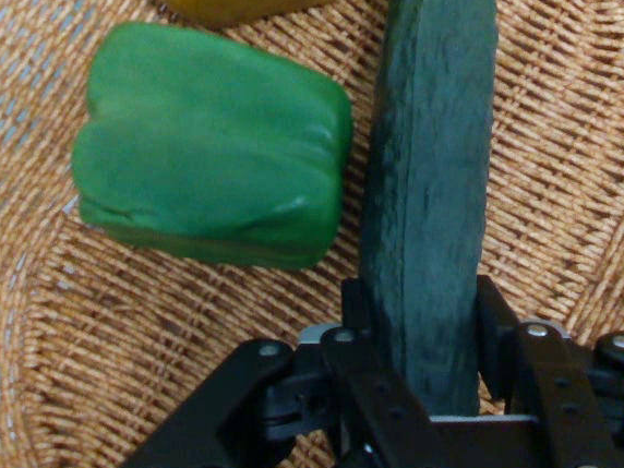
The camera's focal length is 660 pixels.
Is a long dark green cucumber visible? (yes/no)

yes

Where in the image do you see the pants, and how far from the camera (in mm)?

I can't find the pants in this picture.

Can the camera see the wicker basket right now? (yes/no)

yes

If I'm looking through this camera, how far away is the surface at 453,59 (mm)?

Roughly 180 mm from the viewpoint.

